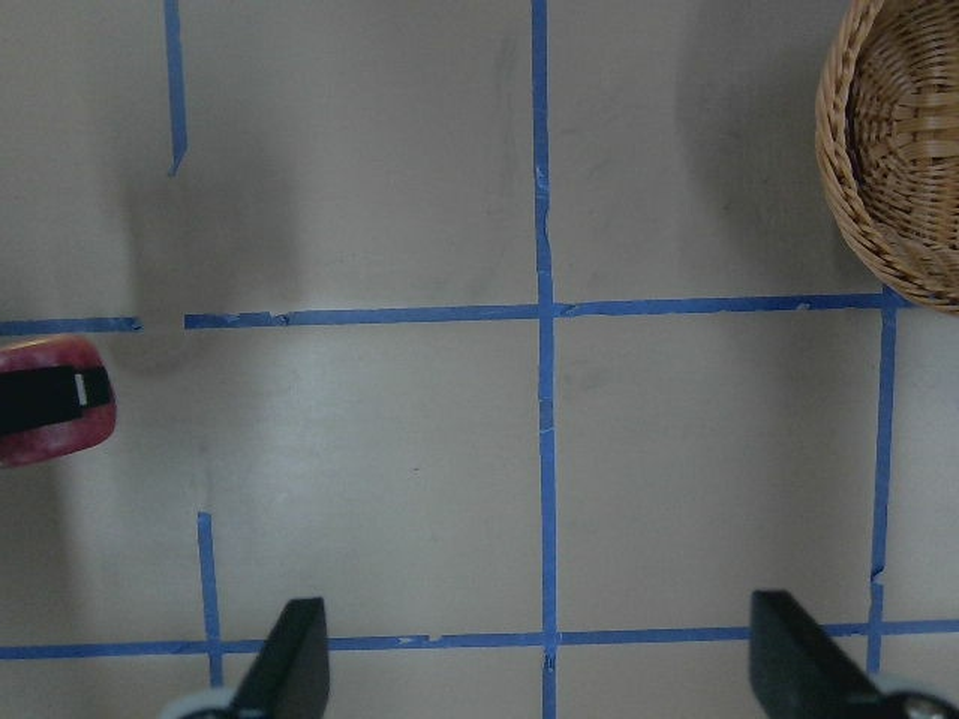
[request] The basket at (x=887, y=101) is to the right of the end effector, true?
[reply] Yep.
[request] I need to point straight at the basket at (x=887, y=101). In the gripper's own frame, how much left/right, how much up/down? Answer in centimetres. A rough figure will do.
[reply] right by 25; up by 20
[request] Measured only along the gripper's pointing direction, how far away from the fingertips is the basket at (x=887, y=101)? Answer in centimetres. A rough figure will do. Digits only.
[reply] 30
